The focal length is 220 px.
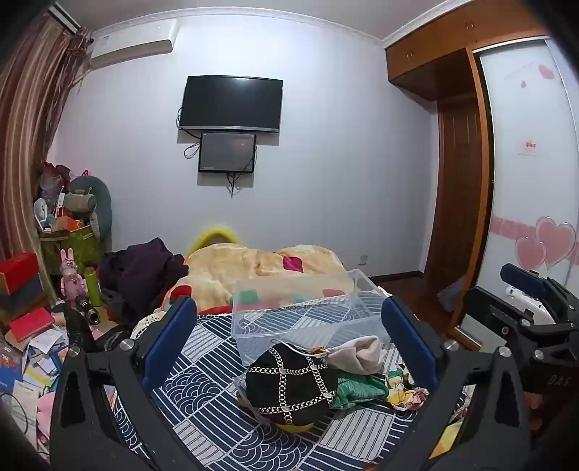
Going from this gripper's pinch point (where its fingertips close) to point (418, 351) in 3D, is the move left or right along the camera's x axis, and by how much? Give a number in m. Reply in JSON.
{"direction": "right", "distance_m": 0.053}

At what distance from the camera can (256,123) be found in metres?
1.430

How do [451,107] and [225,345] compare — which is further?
[451,107]

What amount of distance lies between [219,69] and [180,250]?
1.450m

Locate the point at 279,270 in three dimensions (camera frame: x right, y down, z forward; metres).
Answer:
(-0.041, 0.141, 0.853)

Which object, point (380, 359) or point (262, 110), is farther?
point (262, 110)

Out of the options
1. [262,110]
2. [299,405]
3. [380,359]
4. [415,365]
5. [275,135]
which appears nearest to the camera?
[415,365]

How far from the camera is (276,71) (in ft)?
4.652

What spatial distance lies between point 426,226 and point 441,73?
1625 millimetres

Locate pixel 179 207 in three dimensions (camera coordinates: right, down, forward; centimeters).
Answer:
(-80.9, -19.9, 148.8)

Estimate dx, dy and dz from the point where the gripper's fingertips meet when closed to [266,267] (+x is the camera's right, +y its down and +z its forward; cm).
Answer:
(-8.9, 9.7, 73.2)

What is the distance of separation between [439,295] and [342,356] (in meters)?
1.890

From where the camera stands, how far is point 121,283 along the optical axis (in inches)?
23.22

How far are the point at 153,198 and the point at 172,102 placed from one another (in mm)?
741

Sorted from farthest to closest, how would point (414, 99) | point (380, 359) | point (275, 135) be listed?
point (414, 99) → point (275, 135) → point (380, 359)

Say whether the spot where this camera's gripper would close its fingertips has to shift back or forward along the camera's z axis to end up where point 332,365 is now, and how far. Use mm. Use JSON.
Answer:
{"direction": "forward", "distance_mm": 108}

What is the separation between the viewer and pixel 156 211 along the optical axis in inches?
56.85

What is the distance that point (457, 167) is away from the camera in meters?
1.668

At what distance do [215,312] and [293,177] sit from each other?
4.320ft

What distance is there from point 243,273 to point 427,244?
216.8cm

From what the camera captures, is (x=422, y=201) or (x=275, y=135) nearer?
(x=275, y=135)

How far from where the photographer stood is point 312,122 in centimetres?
159.1

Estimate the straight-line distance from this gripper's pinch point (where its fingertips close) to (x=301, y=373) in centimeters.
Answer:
15.7

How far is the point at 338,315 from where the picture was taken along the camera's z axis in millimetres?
421

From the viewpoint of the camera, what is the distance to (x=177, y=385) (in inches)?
9.22

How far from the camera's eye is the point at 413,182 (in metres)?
1.969

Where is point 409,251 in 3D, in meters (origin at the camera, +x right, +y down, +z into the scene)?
(1.293, 0.184, 2.157)
